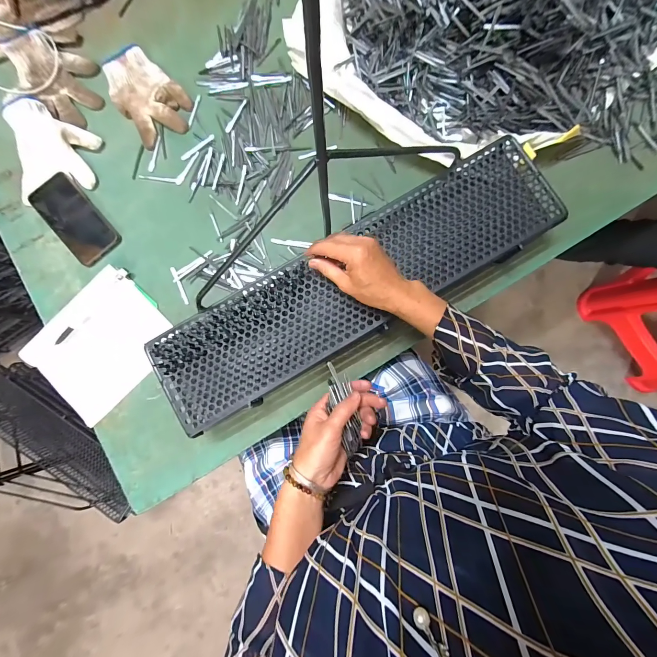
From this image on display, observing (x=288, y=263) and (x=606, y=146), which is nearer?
(x=288, y=263)

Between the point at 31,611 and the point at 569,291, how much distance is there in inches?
87.18

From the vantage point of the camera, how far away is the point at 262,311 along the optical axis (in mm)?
411

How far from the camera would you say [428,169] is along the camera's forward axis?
49.2 centimetres

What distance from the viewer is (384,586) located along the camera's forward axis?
213 millimetres

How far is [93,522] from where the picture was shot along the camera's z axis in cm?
105.0

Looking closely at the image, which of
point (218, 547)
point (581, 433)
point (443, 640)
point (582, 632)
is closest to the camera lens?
point (582, 632)

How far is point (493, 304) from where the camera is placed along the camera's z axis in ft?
3.511

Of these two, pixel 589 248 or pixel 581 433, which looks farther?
pixel 589 248

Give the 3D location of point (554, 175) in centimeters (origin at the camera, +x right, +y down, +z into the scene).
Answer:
(37.6, -25.5, 49.6)

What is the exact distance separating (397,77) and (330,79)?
0.112 metres

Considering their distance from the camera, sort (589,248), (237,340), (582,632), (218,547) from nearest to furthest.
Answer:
(582,632)
(237,340)
(589,248)
(218,547)

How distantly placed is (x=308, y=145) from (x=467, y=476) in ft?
1.753

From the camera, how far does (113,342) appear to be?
1.605 feet

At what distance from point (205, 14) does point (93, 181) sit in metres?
0.376

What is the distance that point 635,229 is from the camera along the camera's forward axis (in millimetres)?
700

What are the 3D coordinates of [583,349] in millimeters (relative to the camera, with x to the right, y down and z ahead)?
(912, 76, 1069)

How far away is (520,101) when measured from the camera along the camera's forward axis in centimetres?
47.4

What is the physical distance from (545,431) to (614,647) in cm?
17.7

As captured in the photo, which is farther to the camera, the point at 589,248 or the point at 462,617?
the point at 589,248

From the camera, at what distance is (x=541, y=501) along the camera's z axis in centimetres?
20.8

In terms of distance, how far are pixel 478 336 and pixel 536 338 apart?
0.924 meters

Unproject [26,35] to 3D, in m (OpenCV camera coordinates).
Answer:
(-0.526, -0.510, 0.520)
